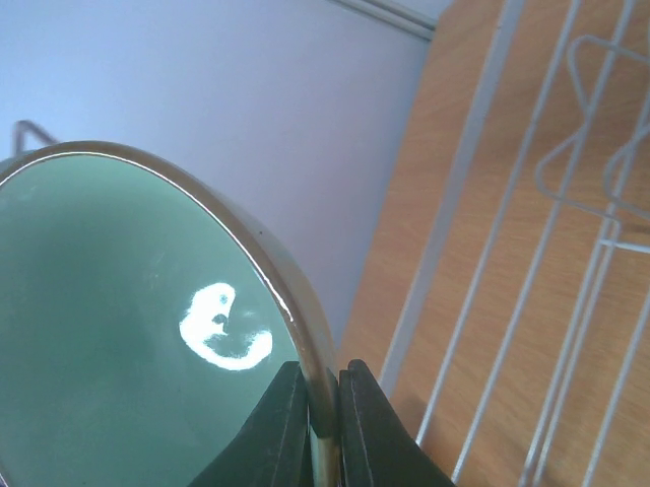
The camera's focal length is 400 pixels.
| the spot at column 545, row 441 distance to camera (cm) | 25.1 |
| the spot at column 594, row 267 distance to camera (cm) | 25.2 |
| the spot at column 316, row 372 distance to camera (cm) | 7.5 |
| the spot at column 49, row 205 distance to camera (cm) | 11.6 |
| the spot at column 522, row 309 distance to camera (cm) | 30.2 |
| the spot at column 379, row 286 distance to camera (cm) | 59.4 |
